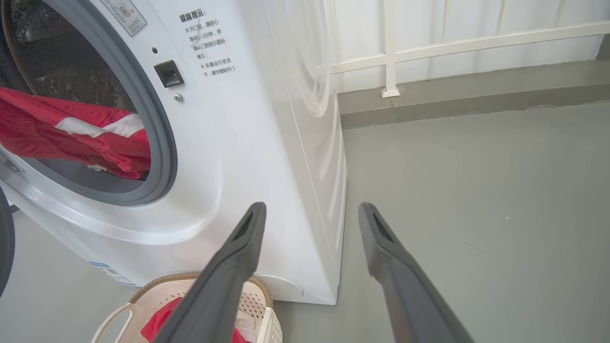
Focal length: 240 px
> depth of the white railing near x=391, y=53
94.7 cm or so.
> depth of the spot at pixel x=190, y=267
44.6 cm or so.
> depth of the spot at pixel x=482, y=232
51.9 cm or so.
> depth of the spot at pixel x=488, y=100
86.4 cm or so.
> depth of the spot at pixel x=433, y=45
94.5 cm or so.
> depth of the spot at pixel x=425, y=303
6.1 cm or so.
